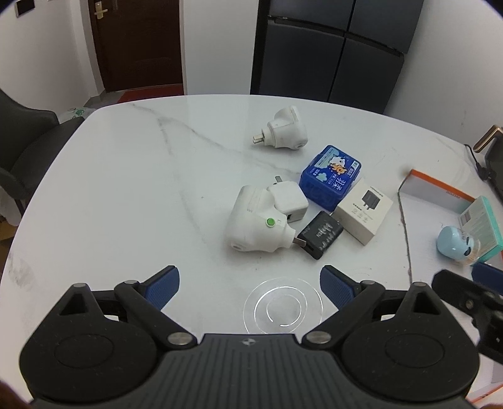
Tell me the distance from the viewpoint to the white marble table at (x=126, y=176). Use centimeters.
29.9 cm

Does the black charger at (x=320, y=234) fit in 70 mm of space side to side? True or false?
true

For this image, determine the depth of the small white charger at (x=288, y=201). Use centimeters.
25.9 cm

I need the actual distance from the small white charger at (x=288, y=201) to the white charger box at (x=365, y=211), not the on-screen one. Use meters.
0.098 m

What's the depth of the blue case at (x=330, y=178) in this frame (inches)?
11.0 in

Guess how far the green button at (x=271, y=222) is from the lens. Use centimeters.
22.2 cm

